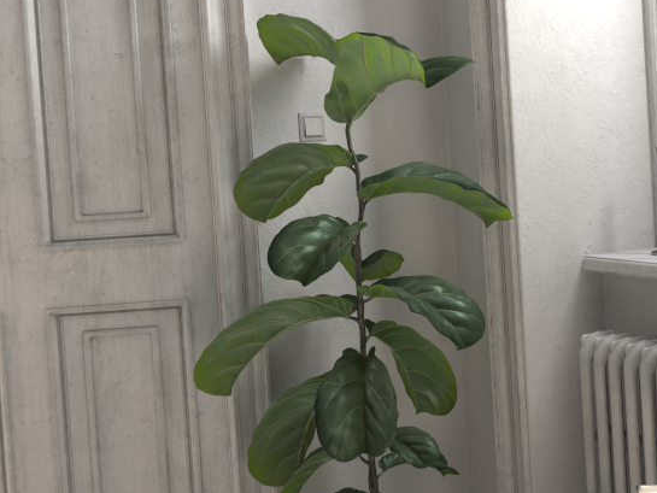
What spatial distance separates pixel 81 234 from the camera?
295 cm

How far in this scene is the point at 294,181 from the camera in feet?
9.07

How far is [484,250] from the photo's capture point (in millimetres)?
2924

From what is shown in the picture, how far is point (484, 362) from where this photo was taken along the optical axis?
308 centimetres

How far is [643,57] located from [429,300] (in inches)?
40.0

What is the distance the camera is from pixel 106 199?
9.65 feet

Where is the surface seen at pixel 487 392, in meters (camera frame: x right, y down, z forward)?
(0.46, 0.42, 3.07)

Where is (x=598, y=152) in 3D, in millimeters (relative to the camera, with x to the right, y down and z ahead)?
(752, -261, 2916)

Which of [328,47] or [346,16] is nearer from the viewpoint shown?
[328,47]

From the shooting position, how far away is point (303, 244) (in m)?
2.47

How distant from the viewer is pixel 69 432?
9.81 ft

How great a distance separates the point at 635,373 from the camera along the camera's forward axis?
2583 millimetres

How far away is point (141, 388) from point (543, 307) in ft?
3.63

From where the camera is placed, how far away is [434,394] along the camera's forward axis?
112 inches

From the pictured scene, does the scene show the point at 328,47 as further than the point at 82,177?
No

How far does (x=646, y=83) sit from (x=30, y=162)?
1.71 metres

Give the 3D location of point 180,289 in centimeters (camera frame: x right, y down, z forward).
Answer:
(-39, 11, 293)

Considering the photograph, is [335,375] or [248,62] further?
[248,62]

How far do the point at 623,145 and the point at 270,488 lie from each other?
1.36m

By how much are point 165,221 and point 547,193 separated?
104cm

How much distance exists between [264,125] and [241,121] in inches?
3.1
